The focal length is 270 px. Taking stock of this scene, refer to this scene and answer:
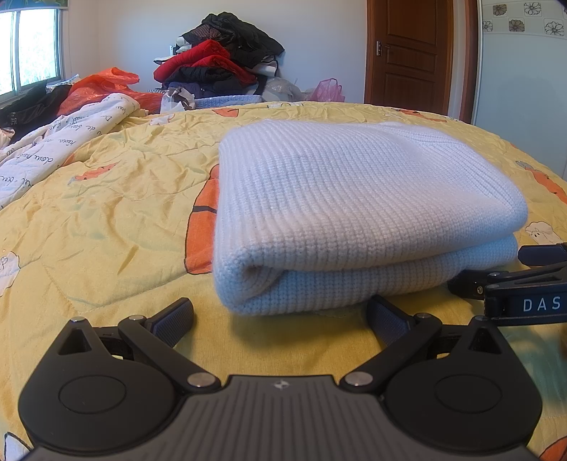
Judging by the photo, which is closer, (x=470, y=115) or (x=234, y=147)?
(x=234, y=147)

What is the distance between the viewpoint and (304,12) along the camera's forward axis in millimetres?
1802

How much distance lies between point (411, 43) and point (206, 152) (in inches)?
102.71

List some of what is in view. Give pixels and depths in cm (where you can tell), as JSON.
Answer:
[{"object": "orange bag", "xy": [101, 87], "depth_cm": 74.7}, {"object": "white printed quilt", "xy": [51, 148]}, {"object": "wooden door", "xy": [409, 51], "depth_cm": 192.5}, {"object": "yellow bedspread", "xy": [104, 231], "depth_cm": 20.7}, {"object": "white knit sweater", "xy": [356, 212], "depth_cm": 13.7}]

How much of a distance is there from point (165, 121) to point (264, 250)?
581 millimetres

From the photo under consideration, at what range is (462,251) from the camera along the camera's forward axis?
5.76 inches

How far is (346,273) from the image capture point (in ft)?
0.441

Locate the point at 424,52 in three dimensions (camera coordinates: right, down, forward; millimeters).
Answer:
(1359, -1729, 1908)

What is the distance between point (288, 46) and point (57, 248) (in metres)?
2.471

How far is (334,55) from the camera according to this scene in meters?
2.040

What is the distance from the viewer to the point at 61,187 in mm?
297

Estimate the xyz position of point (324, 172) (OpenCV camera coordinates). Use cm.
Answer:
(2.5, -3.5, 16.1)

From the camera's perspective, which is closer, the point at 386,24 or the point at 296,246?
the point at 296,246

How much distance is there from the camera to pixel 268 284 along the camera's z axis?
0.128 meters

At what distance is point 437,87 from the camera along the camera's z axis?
209.7 centimetres

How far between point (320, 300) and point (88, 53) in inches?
121.57

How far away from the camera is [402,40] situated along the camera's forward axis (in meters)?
1.866

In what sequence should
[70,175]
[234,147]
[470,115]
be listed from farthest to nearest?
[470,115], [70,175], [234,147]
